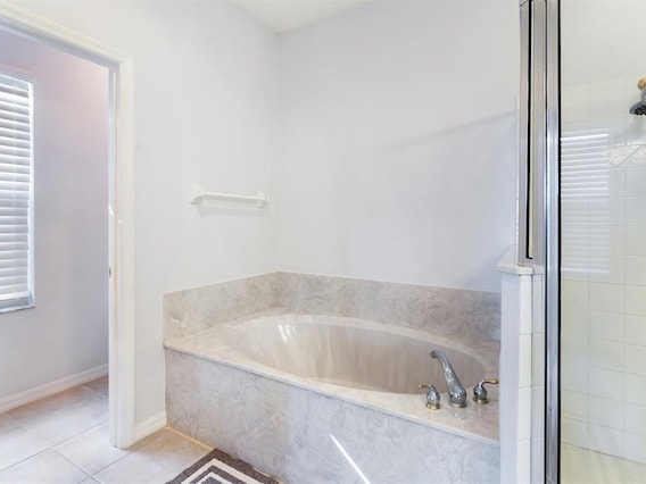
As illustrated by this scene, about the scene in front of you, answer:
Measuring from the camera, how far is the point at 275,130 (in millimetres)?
2616

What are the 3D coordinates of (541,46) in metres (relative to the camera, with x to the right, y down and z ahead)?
(0.67, -0.60, 1.02)

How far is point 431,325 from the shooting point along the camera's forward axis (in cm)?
201

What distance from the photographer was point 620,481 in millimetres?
1300

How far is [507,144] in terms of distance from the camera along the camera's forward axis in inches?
70.0

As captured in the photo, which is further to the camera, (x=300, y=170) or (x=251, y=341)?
(x=300, y=170)

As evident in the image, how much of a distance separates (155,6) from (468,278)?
2.21 metres

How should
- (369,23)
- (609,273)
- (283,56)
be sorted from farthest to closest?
1. (283,56)
2. (369,23)
3. (609,273)

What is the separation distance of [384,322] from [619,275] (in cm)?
121

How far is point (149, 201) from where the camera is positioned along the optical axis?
1819mm

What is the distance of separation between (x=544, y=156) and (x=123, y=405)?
81.2 inches

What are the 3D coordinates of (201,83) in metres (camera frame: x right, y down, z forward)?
(-0.72, -0.95, 2.08)

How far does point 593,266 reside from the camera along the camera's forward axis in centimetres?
144

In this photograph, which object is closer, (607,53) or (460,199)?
(607,53)

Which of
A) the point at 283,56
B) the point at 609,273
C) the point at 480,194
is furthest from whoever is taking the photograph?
the point at 283,56

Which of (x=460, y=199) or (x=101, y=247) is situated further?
(x=101, y=247)

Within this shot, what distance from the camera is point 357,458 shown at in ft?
4.22

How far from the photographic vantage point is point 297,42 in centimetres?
254

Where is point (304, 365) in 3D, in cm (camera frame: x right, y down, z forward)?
(-12, 79, 221)

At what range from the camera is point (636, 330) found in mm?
1387

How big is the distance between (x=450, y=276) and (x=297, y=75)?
1801mm

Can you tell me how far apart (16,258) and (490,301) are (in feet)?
9.18

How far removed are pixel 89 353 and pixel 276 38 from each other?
267cm
